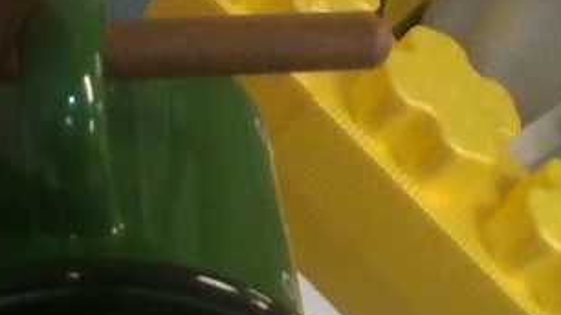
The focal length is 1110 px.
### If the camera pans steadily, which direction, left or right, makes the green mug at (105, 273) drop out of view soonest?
Right.

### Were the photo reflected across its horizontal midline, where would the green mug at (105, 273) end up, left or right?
Left.

